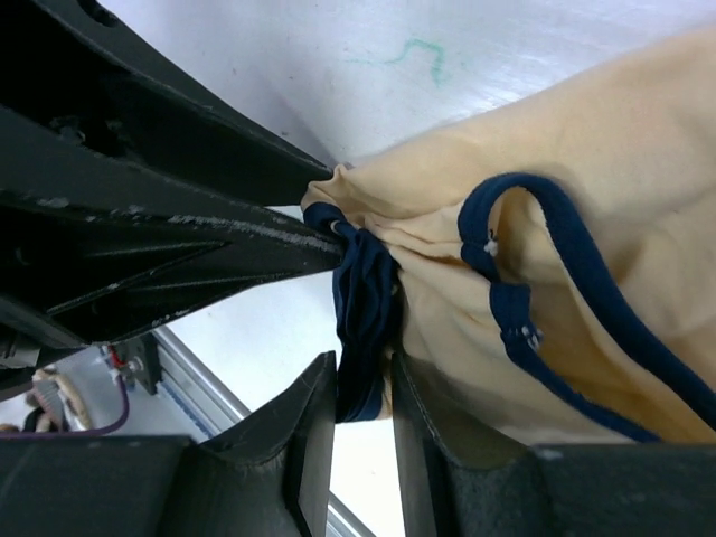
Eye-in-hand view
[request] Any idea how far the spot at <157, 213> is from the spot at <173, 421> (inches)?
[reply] The distance is about 13.3 in.
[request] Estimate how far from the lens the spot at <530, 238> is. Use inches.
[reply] Somewhere near 3.9 in.
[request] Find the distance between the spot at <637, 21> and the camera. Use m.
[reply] Approximately 0.085 m.
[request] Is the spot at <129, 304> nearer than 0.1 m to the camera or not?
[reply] no
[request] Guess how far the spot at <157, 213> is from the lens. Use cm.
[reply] Estimated at 9.6 cm.
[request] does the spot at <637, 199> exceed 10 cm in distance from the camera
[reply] no
